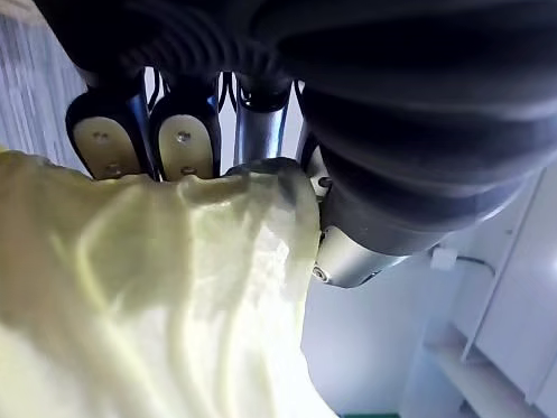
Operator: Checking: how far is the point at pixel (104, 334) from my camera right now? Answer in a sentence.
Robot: The point at pixel (104, 334) has a depth from the camera of 7.6cm.
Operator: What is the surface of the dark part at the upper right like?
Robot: Ridged, with rounded folds
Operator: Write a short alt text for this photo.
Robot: A black and silver robotic hand against a pale yellow, wrinkled object.
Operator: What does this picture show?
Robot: A close-up from a robot's wrist shows dark mechanical fingers with metal parts touching a crumpled, pale yellow item, with a blurry whitish background.
